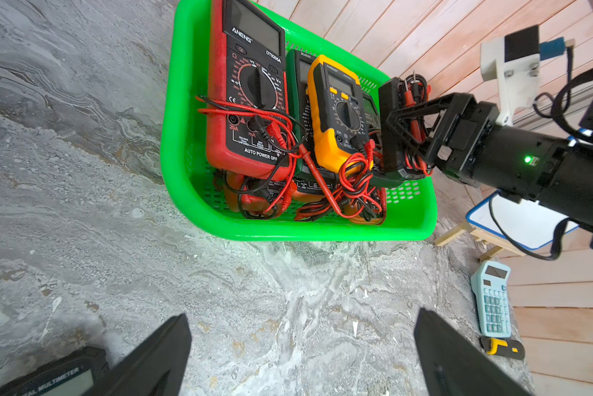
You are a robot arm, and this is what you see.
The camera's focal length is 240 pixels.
Should the end effector go left or right so it's aligned with the yellow meter @ (336,114)?
Easy: right.
Should the end effector go left or right so it's aligned with the basket @ (172,114)?
Easy: left.
I'd like to know the vertical offset, gripper frame, from my fingers' line to the yellow meter @ (336,114). Use m. No need to be exact.
Just 0.03 m up.
Quick one: depth of the basket @ (172,114), in m? No need to be exact.
The depth is 0.19 m.
Going 0.3 m along the direction the fingers point: short of the yellow meter @ (336,114) still?
Nope
